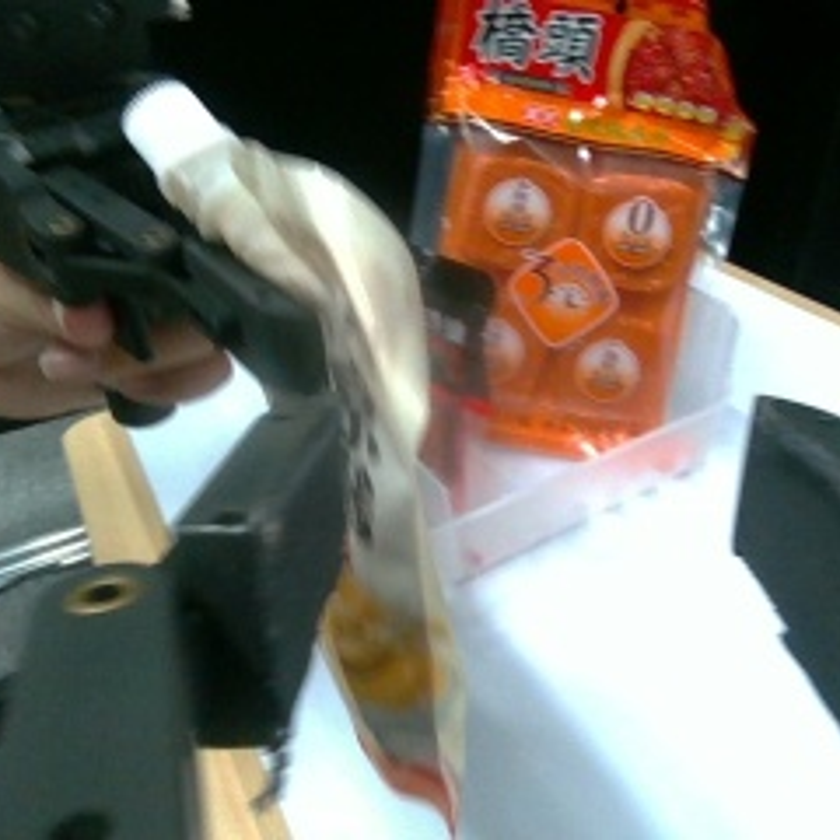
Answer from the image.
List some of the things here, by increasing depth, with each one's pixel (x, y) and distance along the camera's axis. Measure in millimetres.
- clear plastic bin: [516, 498]; 364 mm
- orange snack package: [582, 155]; 420 mm

